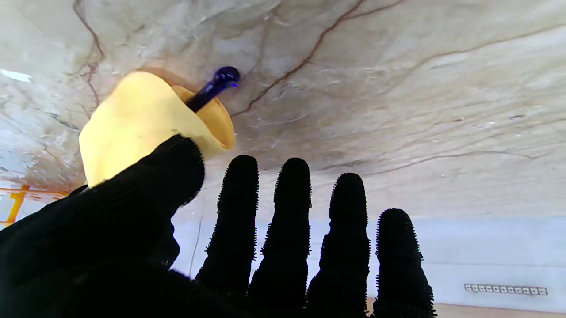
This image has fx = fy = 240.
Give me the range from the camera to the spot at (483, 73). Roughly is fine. The range from the camera to the spot at (483, 73) is 9 cm.
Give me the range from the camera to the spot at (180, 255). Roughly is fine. The range from the camera to the spot at (180, 255) is 54 cm.
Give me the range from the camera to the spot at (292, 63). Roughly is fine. The range from the camera to the spot at (292, 63) is 9 cm.
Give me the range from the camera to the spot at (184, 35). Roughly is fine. The range from the camera to the spot at (184, 35) is 8 cm.
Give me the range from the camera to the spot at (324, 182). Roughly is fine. The range from the camera to the spot at (324, 182) is 22 cm.
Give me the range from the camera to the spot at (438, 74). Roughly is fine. The range from the camera to the spot at (438, 74) is 9 cm.
